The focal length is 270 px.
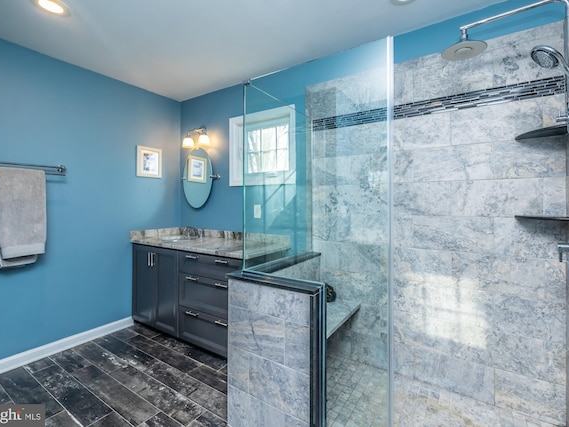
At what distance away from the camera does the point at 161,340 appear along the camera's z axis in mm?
2578

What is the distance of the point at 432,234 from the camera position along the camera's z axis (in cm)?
183

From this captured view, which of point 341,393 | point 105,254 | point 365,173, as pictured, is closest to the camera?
point 341,393

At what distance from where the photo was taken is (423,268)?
1863 mm

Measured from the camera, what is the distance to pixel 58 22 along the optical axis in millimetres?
1925

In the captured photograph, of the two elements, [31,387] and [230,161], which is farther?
[230,161]

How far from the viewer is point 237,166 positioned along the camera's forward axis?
291 cm

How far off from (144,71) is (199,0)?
4.04 ft

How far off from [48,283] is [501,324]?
346 cm

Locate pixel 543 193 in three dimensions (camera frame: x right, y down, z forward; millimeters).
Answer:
(1502, -116, 1491)

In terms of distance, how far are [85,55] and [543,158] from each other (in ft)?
11.3

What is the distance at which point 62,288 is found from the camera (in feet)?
8.12

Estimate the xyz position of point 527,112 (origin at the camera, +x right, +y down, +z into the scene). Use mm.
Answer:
(1431, -594, 1519)

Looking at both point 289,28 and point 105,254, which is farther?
point 105,254

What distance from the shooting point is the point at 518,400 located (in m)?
1.56

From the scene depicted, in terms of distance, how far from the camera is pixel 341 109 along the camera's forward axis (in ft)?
6.60

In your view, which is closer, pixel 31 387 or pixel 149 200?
pixel 31 387

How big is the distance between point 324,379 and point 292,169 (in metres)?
1.37

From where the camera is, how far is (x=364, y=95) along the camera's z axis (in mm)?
1810

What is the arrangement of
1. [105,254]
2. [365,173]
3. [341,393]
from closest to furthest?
[341,393] < [365,173] < [105,254]

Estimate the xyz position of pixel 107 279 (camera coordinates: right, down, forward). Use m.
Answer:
(-1.76, 0.66, 2.77)

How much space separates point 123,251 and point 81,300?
55cm

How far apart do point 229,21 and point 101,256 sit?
7.88 feet
